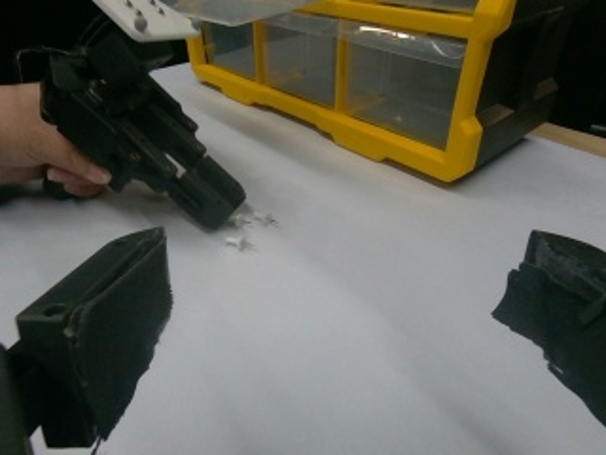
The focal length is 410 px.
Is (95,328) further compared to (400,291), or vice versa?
(400,291)

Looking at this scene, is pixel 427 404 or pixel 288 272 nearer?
pixel 427 404

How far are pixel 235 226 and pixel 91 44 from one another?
0.142m

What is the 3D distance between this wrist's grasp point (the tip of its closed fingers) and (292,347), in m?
0.107

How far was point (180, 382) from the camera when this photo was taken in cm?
19.0

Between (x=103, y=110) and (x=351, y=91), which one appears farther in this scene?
(x=351, y=91)

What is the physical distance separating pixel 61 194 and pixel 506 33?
1.098 ft

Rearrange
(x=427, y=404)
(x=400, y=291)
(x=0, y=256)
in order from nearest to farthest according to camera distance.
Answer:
(x=427, y=404)
(x=400, y=291)
(x=0, y=256)

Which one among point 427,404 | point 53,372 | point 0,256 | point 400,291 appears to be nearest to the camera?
point 53,372

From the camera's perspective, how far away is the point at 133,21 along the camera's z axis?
0.234m

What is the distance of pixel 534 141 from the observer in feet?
1.259

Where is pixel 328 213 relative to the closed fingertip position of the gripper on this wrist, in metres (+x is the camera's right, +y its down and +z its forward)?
(0.010, -0.017, 0.185)

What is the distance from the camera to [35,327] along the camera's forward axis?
6.1cm

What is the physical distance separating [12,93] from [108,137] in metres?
0.090

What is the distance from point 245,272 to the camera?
0.819 feet

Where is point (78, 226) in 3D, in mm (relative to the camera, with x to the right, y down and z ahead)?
(-162, -1, 294)

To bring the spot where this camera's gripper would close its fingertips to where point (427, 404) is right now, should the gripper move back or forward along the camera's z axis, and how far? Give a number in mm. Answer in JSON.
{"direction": "forward", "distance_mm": 65}

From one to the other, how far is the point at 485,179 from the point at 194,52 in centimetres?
39.1

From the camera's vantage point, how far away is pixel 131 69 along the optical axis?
0.252 metres

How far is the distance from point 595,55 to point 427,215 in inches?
61.08

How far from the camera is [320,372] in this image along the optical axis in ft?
0.631

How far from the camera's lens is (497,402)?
0.582 feet

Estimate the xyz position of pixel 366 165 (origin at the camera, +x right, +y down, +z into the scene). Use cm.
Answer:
(5.4, -5.3, 35.4)

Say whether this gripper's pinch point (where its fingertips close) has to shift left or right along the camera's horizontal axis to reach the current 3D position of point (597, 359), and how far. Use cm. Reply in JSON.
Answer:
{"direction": "right", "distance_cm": 4.4}

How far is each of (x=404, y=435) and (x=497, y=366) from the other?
59 mm

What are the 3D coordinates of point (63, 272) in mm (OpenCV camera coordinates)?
(-150, 28, 255)

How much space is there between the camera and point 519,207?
0.299 meters
